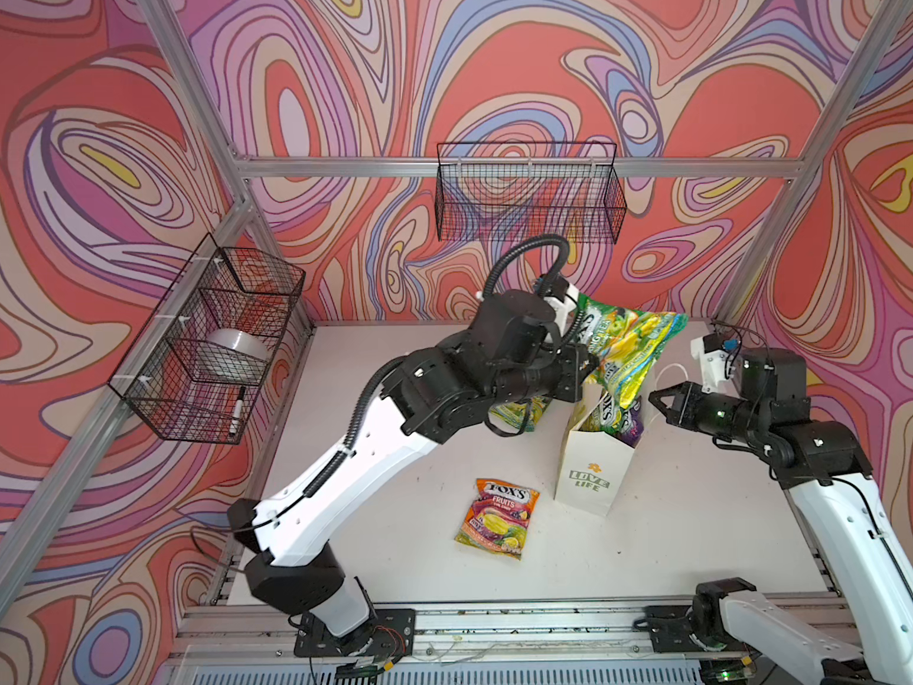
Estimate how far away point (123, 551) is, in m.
0.649
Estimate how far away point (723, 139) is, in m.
0.915
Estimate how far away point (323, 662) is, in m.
0.720
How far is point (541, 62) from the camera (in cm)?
80.9
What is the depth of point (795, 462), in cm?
46.7
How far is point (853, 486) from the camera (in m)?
0.414
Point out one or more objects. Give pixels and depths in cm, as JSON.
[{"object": "orange fruits candy bag", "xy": [498, 515], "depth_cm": 84.8}, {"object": "aluminium front rail", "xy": [202, 634], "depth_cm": 75.6}, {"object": "silver tape roll", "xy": [241, 340], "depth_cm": 75.0}]
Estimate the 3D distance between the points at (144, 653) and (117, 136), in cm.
79.2
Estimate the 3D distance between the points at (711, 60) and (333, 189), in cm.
80.4
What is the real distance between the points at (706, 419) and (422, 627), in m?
0.591
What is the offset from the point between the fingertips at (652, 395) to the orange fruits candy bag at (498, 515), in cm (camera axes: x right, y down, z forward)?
-25.3, 24.4, 13.4
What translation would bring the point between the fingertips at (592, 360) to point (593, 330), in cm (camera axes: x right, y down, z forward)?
-0.3, -4.0, -2.0
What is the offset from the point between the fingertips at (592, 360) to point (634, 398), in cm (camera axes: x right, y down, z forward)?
3.6, 4.6, -6.8
